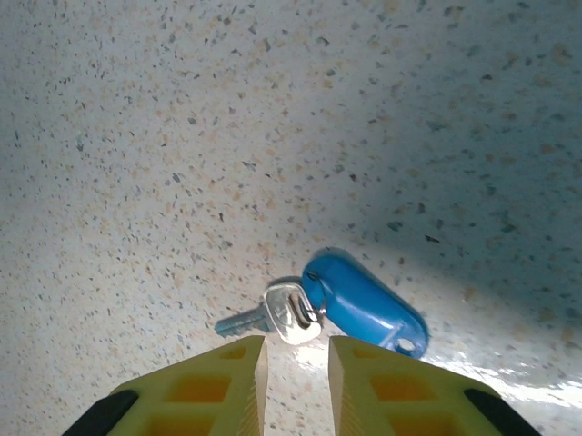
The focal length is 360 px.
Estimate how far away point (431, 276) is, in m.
0.11
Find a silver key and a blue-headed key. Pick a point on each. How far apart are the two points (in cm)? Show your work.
Silver key: pixel (284, 312), depth ≈ 14.0 cm
Blue-headed key: pixel (346, 292), depth ≈ 12.4 cm
Difference across the image ≈ 2.5 cm
Depth difference = 14.0 - 12.4 = 1.6 cm
Total distance = sqrt(difference across the image^2 + depth difference^2) = sqrt(2.5^2 + 1.6^2) = 3.0 cm
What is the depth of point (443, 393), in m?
0.06
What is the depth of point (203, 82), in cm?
14.2
